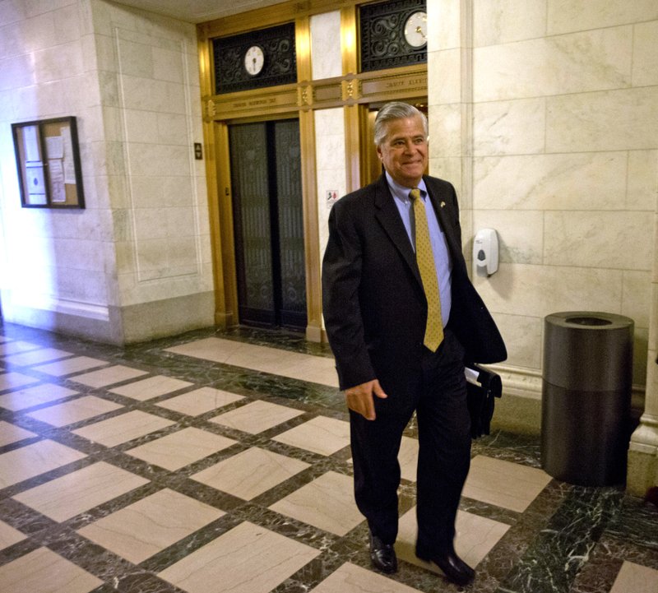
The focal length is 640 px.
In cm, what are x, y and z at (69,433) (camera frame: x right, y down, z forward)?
(-158, 83, 390)

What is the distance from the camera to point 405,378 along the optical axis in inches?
82.7

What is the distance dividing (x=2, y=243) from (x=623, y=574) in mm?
6930

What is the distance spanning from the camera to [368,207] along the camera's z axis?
2094mm

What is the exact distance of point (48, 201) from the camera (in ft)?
21.1

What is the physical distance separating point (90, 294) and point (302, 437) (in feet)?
11.5

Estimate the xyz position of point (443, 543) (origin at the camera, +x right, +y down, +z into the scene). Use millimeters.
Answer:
(414, 891, 2307)

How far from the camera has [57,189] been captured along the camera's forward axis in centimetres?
632

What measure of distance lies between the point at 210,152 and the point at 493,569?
5.19 m

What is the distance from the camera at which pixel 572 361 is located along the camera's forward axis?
297 cm

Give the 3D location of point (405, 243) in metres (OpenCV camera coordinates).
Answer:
(0.25, -0.17, 2.08)

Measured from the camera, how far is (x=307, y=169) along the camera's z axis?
573 centimetres

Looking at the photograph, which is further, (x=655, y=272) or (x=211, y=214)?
(x=211, y=214)

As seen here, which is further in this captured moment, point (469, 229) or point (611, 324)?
point (469, 229)

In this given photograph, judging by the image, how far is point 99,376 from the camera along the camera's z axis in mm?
5102

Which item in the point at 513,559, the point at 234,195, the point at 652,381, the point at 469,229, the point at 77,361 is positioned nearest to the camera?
the point at 513,559

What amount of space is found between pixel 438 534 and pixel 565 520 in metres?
0.74

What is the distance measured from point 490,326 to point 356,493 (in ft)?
2.53

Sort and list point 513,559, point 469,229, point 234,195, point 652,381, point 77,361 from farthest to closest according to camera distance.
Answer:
point 234,195 → point 77,361 → point 469,229 → point 652,381 → point 513,559

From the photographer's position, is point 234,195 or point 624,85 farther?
point 234,195

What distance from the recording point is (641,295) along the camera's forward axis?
3256mm

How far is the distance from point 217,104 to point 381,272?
4.86 m

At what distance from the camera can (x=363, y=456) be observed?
226 centimetres
